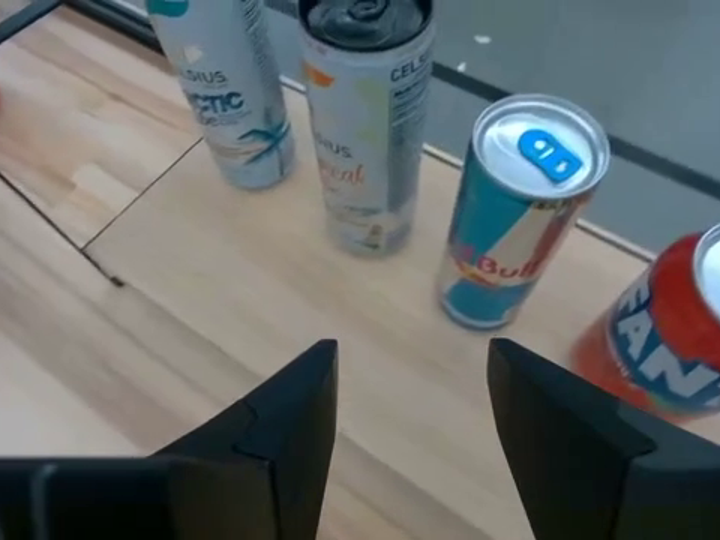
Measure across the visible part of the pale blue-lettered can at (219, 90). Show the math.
Real size ≈ 5.3 cm
Endpoints: (186, 98), (278, 78)
Size in the image = sqrt((278 - 186)^2 + (98 - 78)^2) = 94 px
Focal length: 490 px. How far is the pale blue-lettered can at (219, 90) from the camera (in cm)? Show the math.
Depth = focal length * real size / size in the image = 490 * 5.3 / 94 = 27.6 cm
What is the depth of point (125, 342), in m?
0.342
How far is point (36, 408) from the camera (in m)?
0.320
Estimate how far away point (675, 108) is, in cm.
152.7
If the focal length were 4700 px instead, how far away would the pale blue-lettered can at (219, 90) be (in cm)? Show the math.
Depth = focal length * real size / size in the image = 4700 * 5.3 / 94 = 265.0 cm
